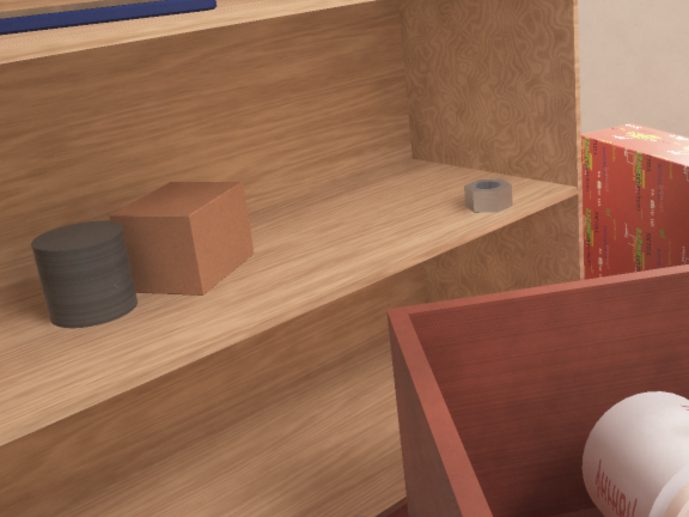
For this image, determine the depth of the nut at (x=488, y=195). Answer in metres. Leave out the unit. 0.681
Can you tell if the box at (x=186, y=236) is more than 0.39 metres away from the camera? yes
I want to know how far pixel (x=202, y=429) is from the cylinder at (x=85, y=274). Answer in metres. Leave out the unit. 0.253
So how far away from us is the cylinder at (x=85, y=274) in this picture (metres)? Leave out the unit. 0.556
how far is the box at (x=186, y=236) from the nut at (x=488, y=195) in real life
Answer in metres. Leave out the unit. 0.234
Where along the depth axis is pixel (x=224, y=19), counting from the camera (metres)? Leave out the unit. 0.486
